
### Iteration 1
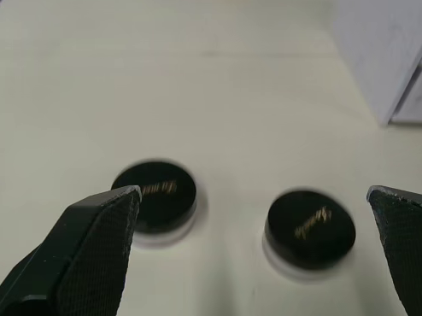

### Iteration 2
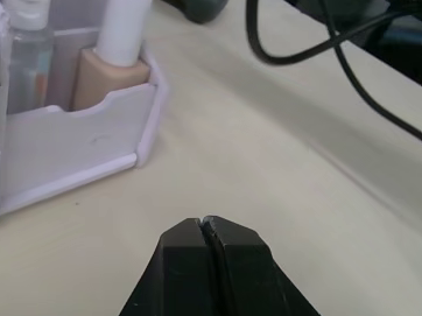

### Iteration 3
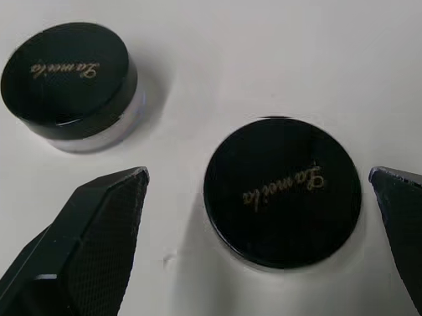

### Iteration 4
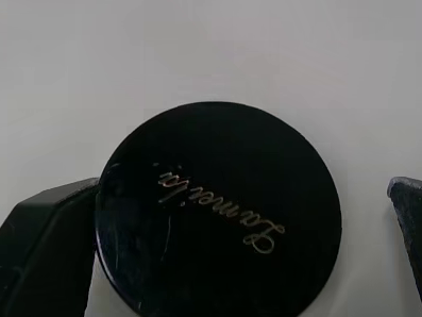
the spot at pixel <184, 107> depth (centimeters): 9
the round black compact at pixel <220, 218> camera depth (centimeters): 8
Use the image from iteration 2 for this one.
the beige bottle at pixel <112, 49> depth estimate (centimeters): 26
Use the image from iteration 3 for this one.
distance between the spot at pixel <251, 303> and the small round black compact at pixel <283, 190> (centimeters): 4
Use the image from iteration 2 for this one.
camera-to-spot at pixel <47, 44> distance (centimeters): 23
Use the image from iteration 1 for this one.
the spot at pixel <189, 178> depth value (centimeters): 21
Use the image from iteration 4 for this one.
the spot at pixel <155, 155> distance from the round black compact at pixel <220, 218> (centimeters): 2
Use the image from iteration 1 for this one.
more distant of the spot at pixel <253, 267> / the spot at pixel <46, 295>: spot at pixel <253, 267>
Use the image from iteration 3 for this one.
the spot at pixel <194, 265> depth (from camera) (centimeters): 12
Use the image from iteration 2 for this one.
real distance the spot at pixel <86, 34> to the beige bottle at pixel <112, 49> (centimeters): 2
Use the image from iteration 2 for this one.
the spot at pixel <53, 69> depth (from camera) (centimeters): 25
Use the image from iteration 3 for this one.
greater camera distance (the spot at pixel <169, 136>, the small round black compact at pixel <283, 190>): spot at pixel <169, 136>
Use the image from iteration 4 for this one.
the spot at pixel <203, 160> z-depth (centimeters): 9
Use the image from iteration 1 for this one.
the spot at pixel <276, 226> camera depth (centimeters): 19
